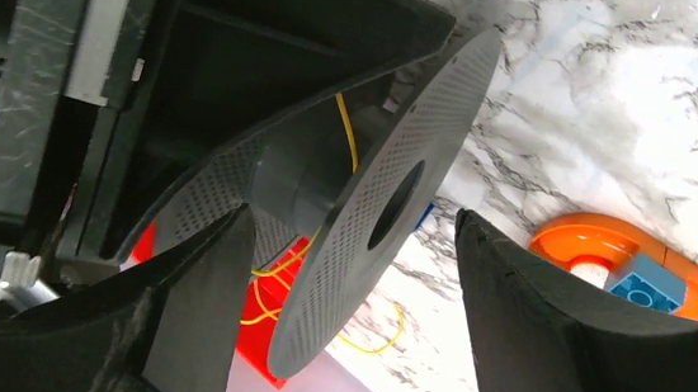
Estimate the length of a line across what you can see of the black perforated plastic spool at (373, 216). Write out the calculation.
Real size ≈ 17.5 cm
Edge pixels: (271, 370), (497, 31)
Size in pixels = sqrt((497 - 271)^2 + (370 - 31)^2) = 407 px
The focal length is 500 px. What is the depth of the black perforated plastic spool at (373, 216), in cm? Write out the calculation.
Distance = focal length * real size / size in pixels = 500 * 17.5 / 407 = 21.5 cm
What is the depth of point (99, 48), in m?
0.102
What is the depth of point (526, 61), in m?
0.288
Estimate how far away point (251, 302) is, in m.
0.585
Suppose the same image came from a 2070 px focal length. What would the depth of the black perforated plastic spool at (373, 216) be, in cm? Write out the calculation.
Distance = focal length * real size / size in pixels = 2070 * 17.5 / 407 = 89.0 cm
